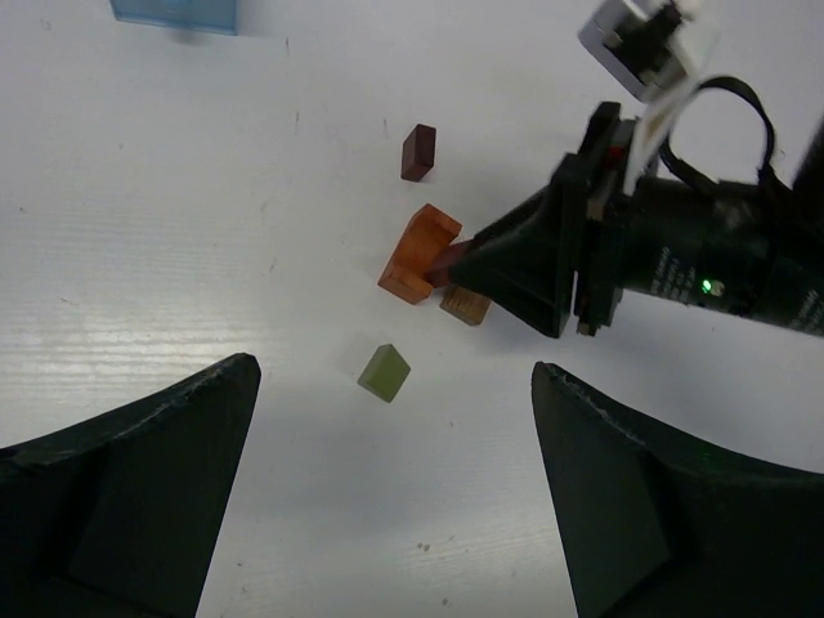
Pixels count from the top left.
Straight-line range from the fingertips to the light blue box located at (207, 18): 0.298 m.
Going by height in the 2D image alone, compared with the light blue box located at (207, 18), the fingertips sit lower.
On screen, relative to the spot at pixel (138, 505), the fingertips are higher.
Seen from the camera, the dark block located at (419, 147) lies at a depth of 0.346 m.
